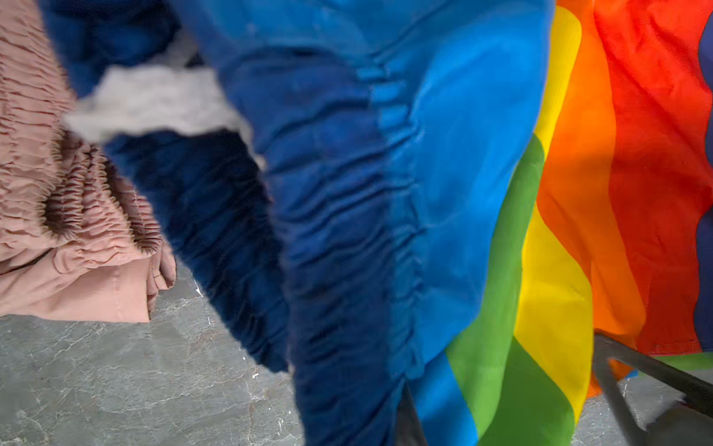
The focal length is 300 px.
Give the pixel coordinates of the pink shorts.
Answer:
(12, 183)

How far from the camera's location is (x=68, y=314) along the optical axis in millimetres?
187

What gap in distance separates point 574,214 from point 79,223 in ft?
0.94

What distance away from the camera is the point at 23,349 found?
21.2cm

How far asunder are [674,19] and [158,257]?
340 mm

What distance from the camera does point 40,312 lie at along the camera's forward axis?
18.5 centimetres

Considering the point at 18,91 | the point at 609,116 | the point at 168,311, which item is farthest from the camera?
the point at 168,311

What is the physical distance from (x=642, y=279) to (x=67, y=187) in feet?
1.15

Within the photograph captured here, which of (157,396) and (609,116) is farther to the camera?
(157,396)

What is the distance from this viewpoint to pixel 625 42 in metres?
0.17

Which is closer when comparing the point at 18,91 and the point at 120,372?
the point at 18,91

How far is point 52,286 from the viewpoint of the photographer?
0.17 meters

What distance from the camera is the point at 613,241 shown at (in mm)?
198

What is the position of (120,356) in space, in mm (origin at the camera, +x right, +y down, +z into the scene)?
(-161, 85, 216)

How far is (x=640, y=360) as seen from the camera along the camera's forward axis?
0.18m

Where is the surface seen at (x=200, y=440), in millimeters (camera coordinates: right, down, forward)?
(-113, 147, 229)

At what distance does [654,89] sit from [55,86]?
32.5 cm

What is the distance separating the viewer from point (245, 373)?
0.22m
